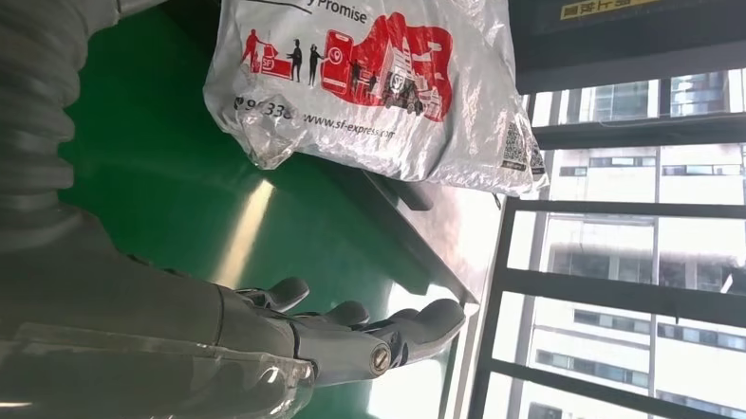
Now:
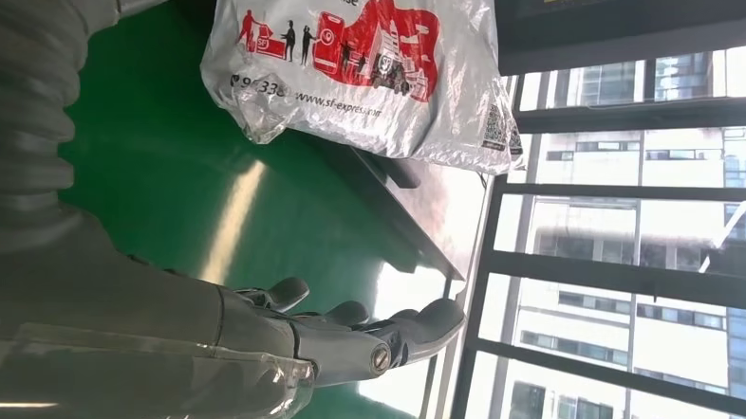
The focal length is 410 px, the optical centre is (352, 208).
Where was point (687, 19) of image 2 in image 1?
[711, 35]
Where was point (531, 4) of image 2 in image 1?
[547, 21]
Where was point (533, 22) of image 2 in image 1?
[549, 39]
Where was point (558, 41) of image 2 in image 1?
[575, 58]
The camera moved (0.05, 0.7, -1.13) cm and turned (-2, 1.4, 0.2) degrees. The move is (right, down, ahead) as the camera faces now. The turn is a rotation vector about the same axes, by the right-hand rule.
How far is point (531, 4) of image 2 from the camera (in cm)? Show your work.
Same point in image 1: (547, 21)
Lens distortion: small
Corrected for the turn = (547, 21) rotated by (2, -1.4, -0.2) degrees = (537, 5)
Parallax in x = 537 - 531 = 6 px, too small to triangulate
Depth by eye: about 44.6 cm
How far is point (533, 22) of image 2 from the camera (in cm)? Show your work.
Same point in image 1: (549, 39)
Lens distortion: small
Corrected for the turn = (549, 39) rotated by (2, -1.4, -0.2) degrees = (539, 23)
Parallax in x = 539 - 533 = 6 px, too small to triangulate
Depth by eye: about 43.9 cm
